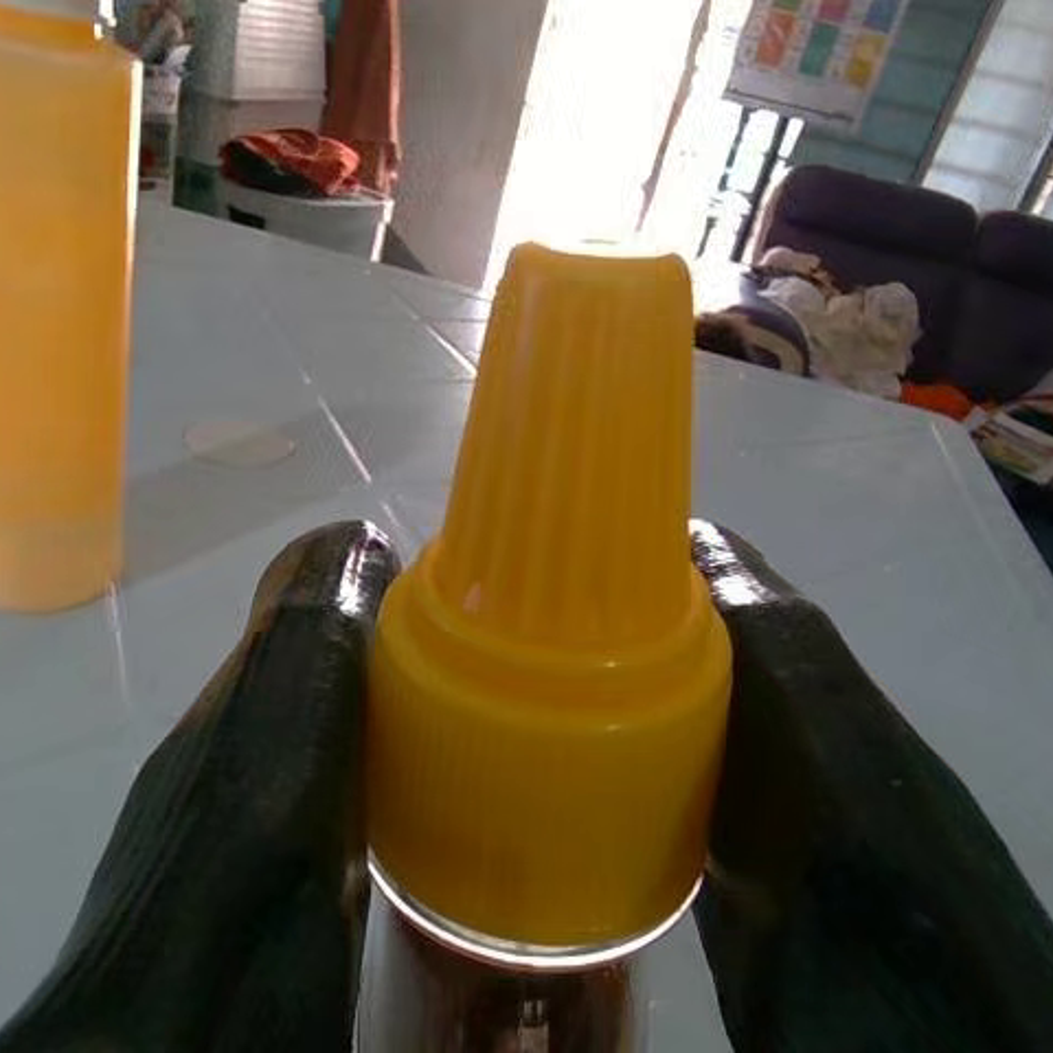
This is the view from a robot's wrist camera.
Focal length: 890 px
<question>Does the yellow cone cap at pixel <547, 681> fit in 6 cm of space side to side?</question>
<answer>Yes.</answer>
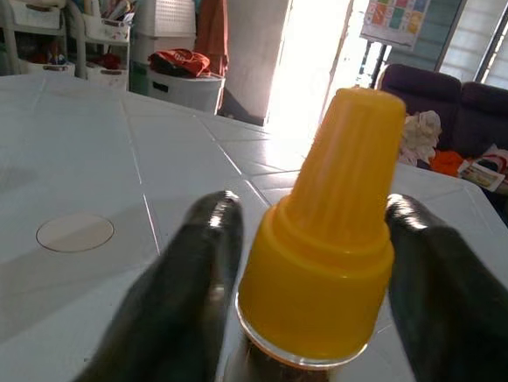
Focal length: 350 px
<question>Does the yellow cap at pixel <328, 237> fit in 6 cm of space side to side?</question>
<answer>Yes.</answer>
